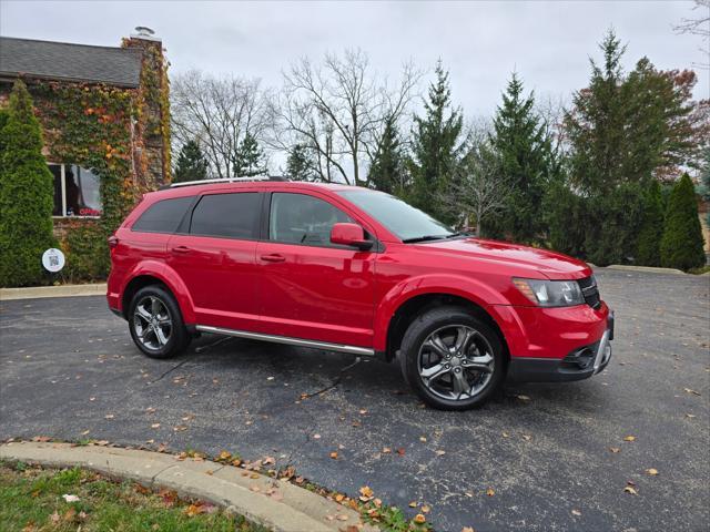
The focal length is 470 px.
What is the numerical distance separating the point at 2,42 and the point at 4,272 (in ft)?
25.4

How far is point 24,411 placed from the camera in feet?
12.7

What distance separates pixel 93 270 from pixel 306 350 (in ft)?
27.7

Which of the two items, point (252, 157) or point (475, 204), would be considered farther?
point (252, 157)

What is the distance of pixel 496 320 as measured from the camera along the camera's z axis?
3.50 meters

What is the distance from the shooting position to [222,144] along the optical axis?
135 ft

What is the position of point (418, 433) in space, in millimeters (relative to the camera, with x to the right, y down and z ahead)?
(453, 1193, 3342)

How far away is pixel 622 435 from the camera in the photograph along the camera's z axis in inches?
133

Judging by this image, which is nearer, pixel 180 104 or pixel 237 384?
pixel 237 384

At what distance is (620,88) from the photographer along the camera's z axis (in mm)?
16375

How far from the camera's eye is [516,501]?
2568mm

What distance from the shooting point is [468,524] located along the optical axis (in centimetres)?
238

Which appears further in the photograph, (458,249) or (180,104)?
(180,104)

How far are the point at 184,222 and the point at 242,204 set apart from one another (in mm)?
748

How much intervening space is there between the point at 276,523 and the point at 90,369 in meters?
3.53

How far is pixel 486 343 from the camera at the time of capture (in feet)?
11.7

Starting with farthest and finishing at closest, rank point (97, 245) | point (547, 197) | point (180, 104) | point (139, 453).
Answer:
point (180, 104) > point (547, 197) > point (97, 245) > point (139, 453)

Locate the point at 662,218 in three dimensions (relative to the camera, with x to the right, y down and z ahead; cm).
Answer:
(953, -146, 1457)

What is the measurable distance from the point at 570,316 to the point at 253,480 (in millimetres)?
2423

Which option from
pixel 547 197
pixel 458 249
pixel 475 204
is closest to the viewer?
pixel 458 249

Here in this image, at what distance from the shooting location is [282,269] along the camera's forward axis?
4227 millimetres

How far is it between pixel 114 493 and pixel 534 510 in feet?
7.53

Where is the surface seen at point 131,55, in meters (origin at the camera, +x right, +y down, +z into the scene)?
(-6.63, -6.23, 13.95)
